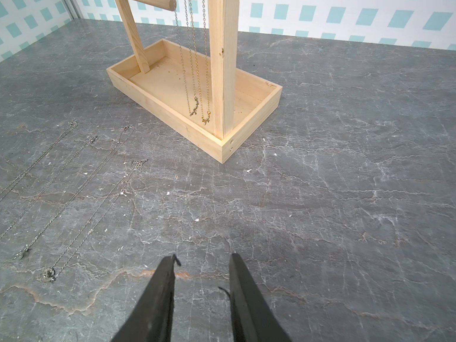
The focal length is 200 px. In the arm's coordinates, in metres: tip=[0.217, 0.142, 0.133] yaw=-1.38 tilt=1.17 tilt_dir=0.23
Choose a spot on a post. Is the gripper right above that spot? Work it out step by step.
Post: pixel (226, 32)
Where the gripper would land: (213, 306)
Gap right in the picture ≈ 0.025 m
Gap up in the picture ≈ 0.176 m
Picture right, in the arm's axes = (cos(yaw), sin(yaw)) = (cos(-1.38), sin(-1.38)) = (0.190, -0.982)
Picture up, in the arm's axes = (-sin(yaw), cos(yaw)) = (0.982, 0.190)
Move = gap right · picture right + gap up · picture up = 0.025 · (0.190, -0.982) + 0.176 · (0.982, 0.190) = (0.178, 0.009) m
Goal = tip + move = (0.217, 0.142) + (0.178, 0.009) = (0.395, 0.151) m
Distance to move = √(0.178² + 0.009²) = 0.178 m
Lined up (within 0.02 m)? 0.178 ≥ 0.02, so no
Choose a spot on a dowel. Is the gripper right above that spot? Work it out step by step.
Dowel: pixel (163, 1)
Where the gripper would land: (213, 306)
Gap right in the picture ≈ -0.053 m
Gap up in the picture ≈ 0.319 m
Picture right, in the arm's axes = (cos(yaw), sin(yaw)) = (cos(-1.38), sin(-1.38)) = (0.190, -0.982)
Picture up, in the arm's axes = (-sin(yaw), cos(yaw)) = (0.982, 0.190)
Move = gap right · picture right + gap up · picture up = -0.053 · (0.190, -0.982) + 0.319 · (0.982, 0.190) = (0.303, 0.113) m
Goal = tip + move = (0.217, 0.142) + (0.303, 0.113) = (0.520, 0.255) m
Distance to move = √(0.303² + 0.113²) = 0.323 m
Lined up (within 0.02 m)? 0.323 ≥ 0.02, so no
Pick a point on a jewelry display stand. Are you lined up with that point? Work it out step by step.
Jewelry display stand: pixel (147, 76)
Where the gripper would land: (213, 306)
Gap right in the picture ≈ -0.131 m
Gap up in the picture ≈ 0.389 m
Picture right, in the arm's axes = (cos(yaw), sin(yaw)) = (cos(-1.38), sin(-1.38)) = (0.190, -0.982)
Picture up, in the arm's axes = (-sin(yaw), cos(yaw)) = (0.982, 0.190)
Move = gap right · picture right + gap up · picture up = -0.131 · (0.190, -0.982) + 0.389 · (0.982, 0.190) = (0.357, 0.203) m
Goal = tip + move = (0.217, 0.142) + (0.357, 0.203) = (0.574, 0.345) m
Distance to move = √(0.357² + 0.203²) = 0.411 m
Lined up (within 0.02 m)? 0.411 ≥ 0.02, so no
